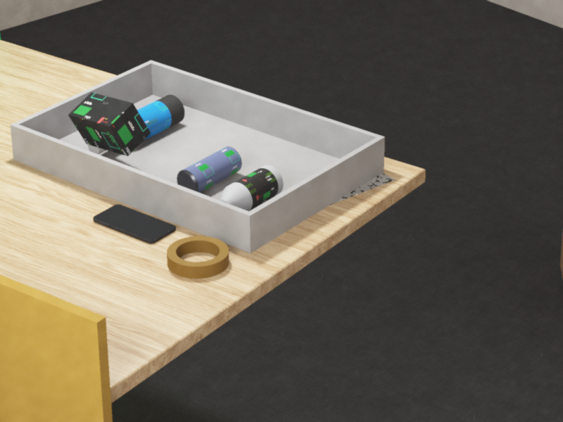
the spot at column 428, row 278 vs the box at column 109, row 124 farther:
the spot at column 428, row 278
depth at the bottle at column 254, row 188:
3.11 m
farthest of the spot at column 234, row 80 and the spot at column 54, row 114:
the spot at column 234, row 80
